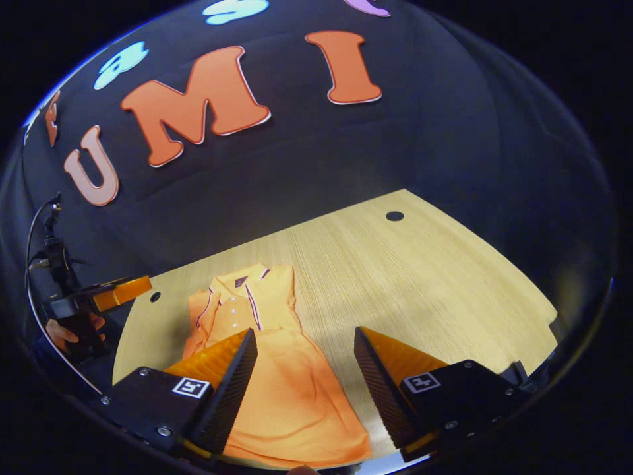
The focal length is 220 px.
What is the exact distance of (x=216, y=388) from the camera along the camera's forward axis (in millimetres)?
63

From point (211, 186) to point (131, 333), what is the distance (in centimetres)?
57.0

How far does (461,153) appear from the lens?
56.7 cm

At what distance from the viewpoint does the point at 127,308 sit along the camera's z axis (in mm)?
589

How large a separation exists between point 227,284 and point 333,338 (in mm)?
319

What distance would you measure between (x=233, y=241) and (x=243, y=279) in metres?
0.210

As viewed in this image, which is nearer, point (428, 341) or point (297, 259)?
point (428, 341)

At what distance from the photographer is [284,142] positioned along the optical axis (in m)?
0.484

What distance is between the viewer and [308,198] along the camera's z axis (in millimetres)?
614

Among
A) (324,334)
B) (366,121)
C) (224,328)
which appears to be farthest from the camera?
(366,121)

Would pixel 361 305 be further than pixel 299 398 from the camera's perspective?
Yes

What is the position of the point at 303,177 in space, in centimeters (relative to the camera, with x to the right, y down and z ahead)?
(-3.3, -19.1, 56.4)

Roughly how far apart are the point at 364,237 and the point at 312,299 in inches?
8.88

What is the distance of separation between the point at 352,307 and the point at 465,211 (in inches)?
27.56

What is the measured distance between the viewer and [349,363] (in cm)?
26.5

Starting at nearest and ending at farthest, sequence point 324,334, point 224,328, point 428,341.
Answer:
1. point 428,341
2. point 324,334
3. point 224,328

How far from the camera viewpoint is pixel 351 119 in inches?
18.60

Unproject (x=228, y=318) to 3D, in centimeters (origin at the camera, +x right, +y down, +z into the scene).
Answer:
(-18.3, 19.6, 38.6)

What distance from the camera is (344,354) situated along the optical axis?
282mm

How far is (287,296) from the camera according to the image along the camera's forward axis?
0.405 m

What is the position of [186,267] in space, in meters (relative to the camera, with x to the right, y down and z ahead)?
(-0.446, 0.116, 0.623)

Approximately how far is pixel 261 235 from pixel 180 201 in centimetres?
28.6

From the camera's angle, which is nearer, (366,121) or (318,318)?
(318,318)
